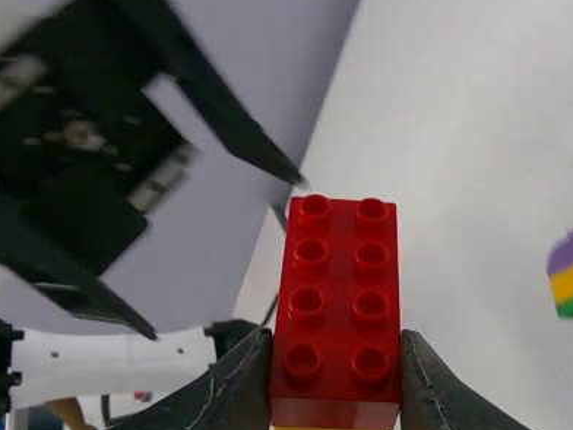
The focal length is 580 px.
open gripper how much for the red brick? approx. 30 millimetres
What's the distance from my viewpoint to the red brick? approx. 143 millimetres
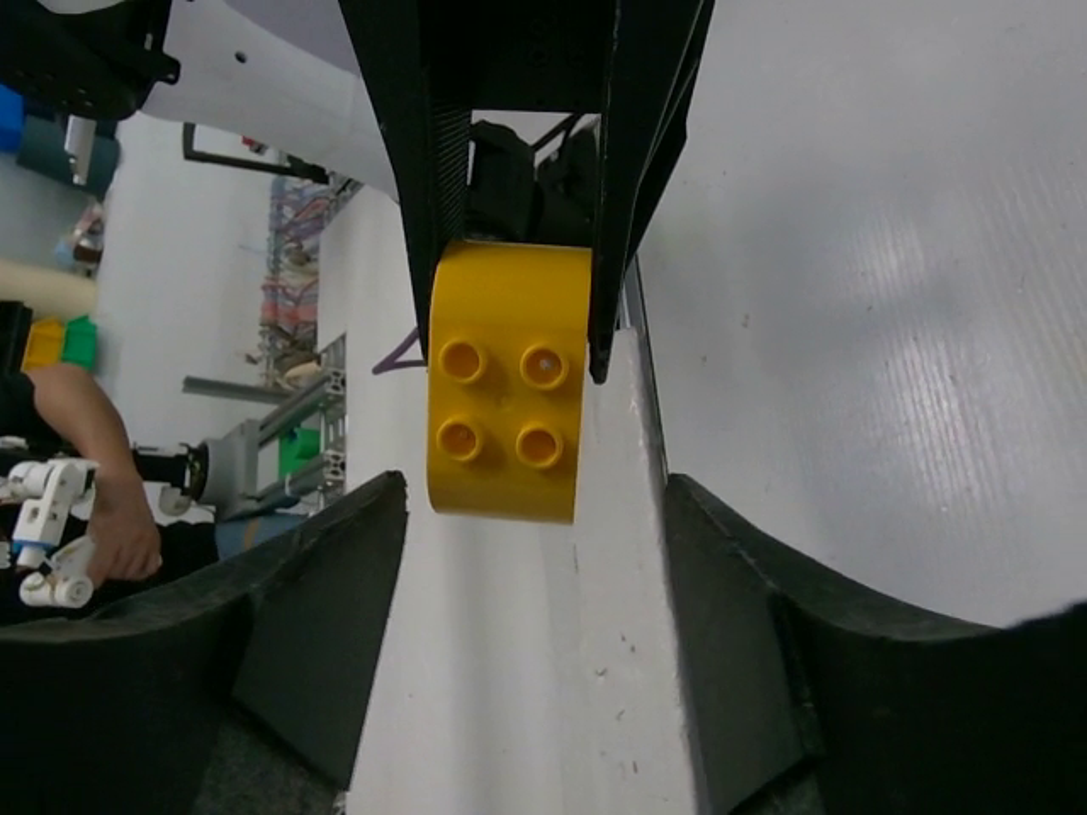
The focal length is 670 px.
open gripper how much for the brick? approx. 31 millimetres
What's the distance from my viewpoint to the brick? approx. 134 millimetres
